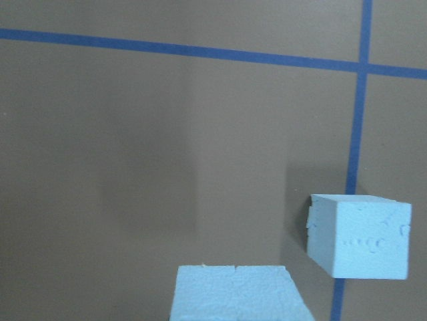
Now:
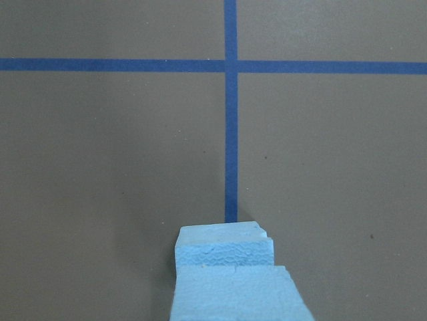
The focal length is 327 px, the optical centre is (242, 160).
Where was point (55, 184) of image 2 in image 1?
[175, 147]
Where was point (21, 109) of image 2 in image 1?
[151, 81]
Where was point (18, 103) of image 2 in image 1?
[149, 75]
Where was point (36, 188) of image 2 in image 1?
[158, 148]
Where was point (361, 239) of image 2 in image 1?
out of view
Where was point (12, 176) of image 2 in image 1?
[139, 136]
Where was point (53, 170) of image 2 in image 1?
[173, 134]
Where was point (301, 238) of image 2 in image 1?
hidden
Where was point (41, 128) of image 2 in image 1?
[167, 98]
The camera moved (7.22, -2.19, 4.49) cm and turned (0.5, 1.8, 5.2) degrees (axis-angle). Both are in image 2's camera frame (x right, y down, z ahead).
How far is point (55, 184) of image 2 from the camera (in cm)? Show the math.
Same point in image 1: (175, 147)
Lens distortion: small
Corrected for the turn = (175, 147) rotated by (-0.5, -1.8, -5.2) degrees = (163, 156)
Shift in x = 163 - 55 = 108 px
Pixels from centre = 163 - 242 = -79 px
Depth = (focal length * move right - pixels from centre * move ahead) / shift = (327 * 7.22 - (-79) * 4.49) / 108 = (2360.94 - (-354.71)) / 108 = 2715.65 / 108 = 25.1 cm
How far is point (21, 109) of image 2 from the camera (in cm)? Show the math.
Same point in image 1: (151, 81)
Lens distortion: small
Corrected for the turn = (151, 81) rotated by (-0.5, -1.8, -5.2) degrees = (133, 92)
Shift in x = 133 - 21 = 112 px
Pixels from centre = 133 - 242 = -109 px
Depth = (focal length * move right - pixels from centre * move ahead) / shift = (327 * 7.22 - (-109) * 4.49) / 112 = (2360.94 - (-489.41)) / 112 = 2850.35 / 112 = 25.4 cm
